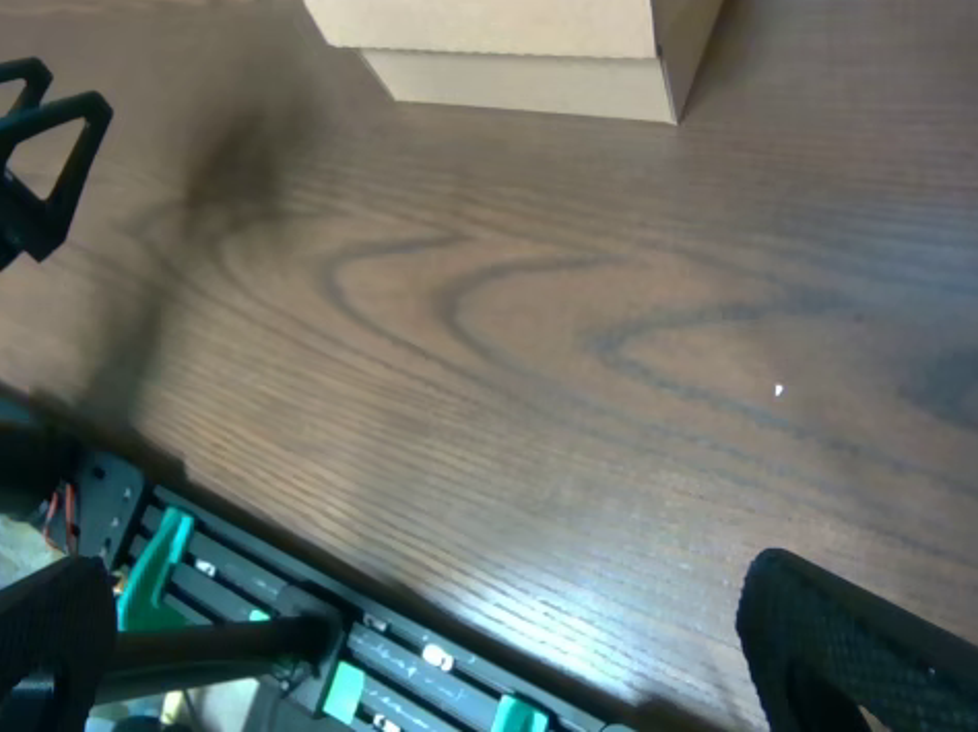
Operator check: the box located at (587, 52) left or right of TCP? right
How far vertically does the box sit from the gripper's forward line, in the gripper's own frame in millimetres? 72 mm up
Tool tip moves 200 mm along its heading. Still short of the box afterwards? yep
